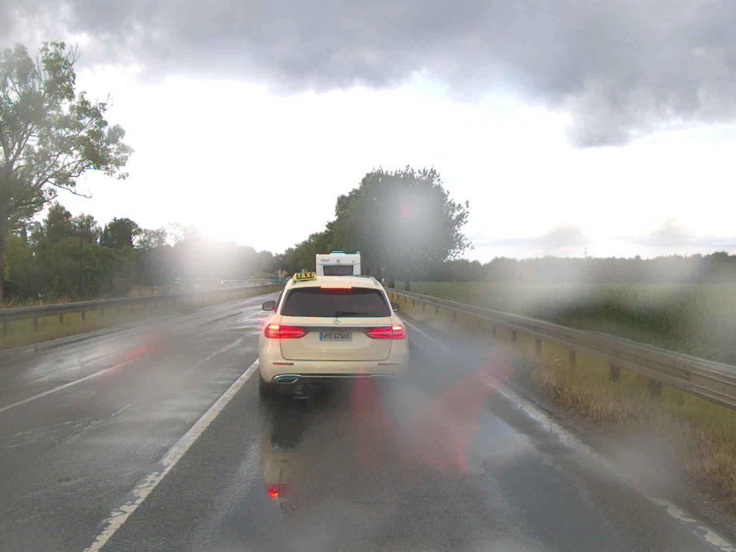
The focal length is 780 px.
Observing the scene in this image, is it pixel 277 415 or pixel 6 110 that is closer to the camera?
pixel 277 415

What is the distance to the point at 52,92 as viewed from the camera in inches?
1146

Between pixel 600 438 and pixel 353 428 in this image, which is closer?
pixel 600 438

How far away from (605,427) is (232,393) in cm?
472

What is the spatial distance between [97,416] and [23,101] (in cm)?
2794

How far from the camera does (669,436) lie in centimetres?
673

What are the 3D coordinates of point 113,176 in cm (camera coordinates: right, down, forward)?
(-1151, -429, 3520)

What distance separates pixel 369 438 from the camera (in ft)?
28.0

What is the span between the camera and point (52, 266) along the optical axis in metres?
59.9

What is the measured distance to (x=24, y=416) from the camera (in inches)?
335

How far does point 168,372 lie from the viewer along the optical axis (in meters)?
12.2

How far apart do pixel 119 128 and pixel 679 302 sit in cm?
2259

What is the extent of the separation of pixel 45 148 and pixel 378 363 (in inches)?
1101

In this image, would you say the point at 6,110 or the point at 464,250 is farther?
the point at 464,250

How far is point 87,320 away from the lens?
27.1 meters

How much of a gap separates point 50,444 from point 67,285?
188 feet

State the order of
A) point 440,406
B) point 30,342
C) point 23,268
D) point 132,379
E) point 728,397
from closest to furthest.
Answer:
point 728,397 → point 440,406 → point 132,379 → point 30,342 → point 23,268

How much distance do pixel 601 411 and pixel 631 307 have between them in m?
22.0

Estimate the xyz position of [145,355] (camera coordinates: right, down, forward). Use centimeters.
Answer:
(-438, 150, 1535)

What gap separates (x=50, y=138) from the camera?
28.9 metres

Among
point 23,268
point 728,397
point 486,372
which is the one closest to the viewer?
point 728,397

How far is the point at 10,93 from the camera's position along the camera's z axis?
34.1m

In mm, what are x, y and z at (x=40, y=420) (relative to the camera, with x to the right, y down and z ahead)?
(-3433, 1448, 8162)
